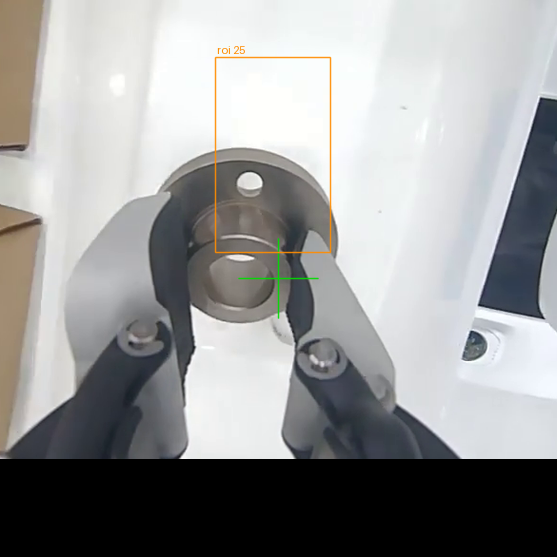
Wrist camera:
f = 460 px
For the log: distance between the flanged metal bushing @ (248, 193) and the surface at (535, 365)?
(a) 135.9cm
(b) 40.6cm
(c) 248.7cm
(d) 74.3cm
(d) 74.3cm
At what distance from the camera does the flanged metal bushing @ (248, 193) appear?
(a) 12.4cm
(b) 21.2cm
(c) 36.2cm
(a) 12.4cm
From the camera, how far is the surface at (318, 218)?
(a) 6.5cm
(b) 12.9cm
(b) 12.9cm
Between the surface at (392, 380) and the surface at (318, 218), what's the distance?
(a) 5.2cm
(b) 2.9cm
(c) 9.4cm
(a) 5.2cm
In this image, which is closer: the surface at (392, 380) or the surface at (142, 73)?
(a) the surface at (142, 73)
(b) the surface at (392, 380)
(b) the surface at (392, 380)
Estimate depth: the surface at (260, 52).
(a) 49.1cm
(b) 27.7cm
(b) 27.7cm
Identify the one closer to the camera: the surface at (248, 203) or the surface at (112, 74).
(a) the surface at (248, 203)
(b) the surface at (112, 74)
(a) the surface at (248, 203)
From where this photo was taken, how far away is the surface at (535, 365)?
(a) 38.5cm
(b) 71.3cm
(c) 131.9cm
(b) 71.3cm
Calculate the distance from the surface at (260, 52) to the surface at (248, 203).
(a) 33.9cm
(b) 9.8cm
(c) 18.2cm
(c) 18.2cm
